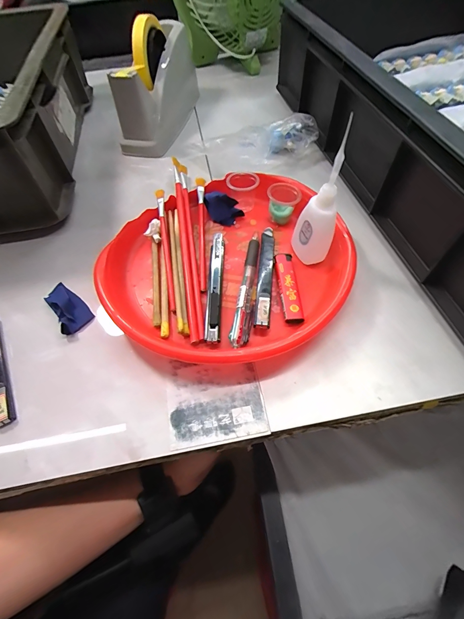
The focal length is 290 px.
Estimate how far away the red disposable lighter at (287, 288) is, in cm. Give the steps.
Opposite edges: (282, 253), (295, 323)
Physical size parallel to the image plane ≈ 7.1 cm
Apparent size = √((295 - 282)² + (323 - 253)²) = 71 px
Depth = focal length · physical size / apparent size = 290 · 7.1 / 71 = 29.0 cm
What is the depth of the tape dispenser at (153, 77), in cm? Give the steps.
Opposite edges: (138, 14), (164, 154)
Physical size parallel to the image plane ≈ 22.1 cm
Apparent size = √((164 - 138)² + (154 - 14)²) = 142 px
Depth = focal length · physical size / apparent size = 290 · 22.1 / 142 = 45.1 cm
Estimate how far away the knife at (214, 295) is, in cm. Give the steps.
Opposite edges: (217, 233), (211, 343)
Physical size parallel to the image plane ≈ 11.4 cm
Apparent size = √((217 - 211)² + (343 - 233)²) = 110 px
Depth = focal length · physical size / apparent size = 290 · 11.4 / 110 = 30.1 cm
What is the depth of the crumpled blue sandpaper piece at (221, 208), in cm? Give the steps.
Opposite edges: (207, 210), (242, 210)
Physical size parallel to the image plane ≈ 4.2 cm
Apparent size = 242 - 207 = 35 px
Depth = focal length · physical size / apparent size = 290 · 4.2 / 35 = 34.8 cm
